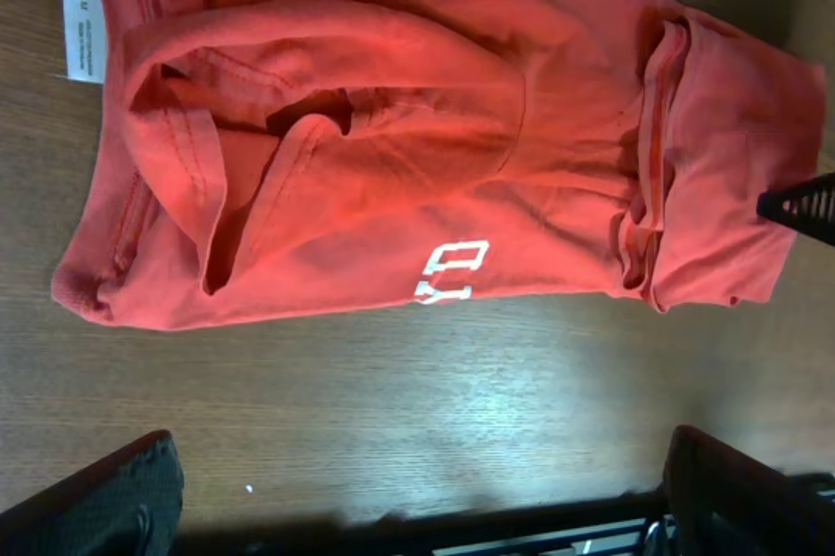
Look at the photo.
Camera view: the red fabric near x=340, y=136 left or right of the gripper? Tell me briefly. Answer: left
How much more forward travel do the fingers need to be level with the red fabric? Measure in meters. Tell me briefly. Answer: The red fabric: 0.171 meters.
